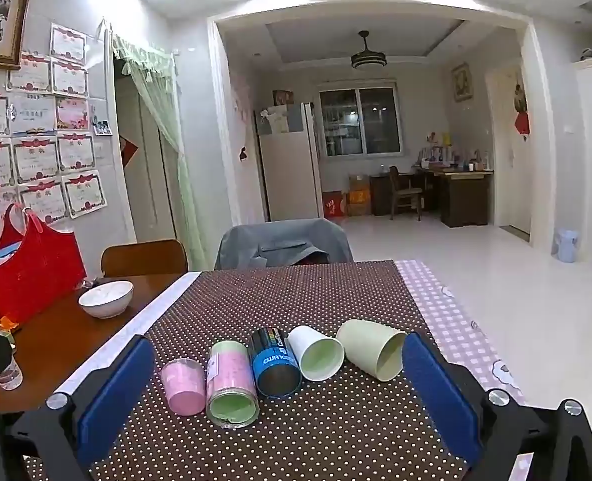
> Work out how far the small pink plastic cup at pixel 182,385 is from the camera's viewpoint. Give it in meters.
0.364m
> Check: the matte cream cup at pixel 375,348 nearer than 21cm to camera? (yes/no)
no
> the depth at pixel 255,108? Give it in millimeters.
3787mm
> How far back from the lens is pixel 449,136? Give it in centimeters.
441.1cm
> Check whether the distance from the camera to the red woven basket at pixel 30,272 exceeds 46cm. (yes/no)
yes
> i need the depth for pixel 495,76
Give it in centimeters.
278.6cm
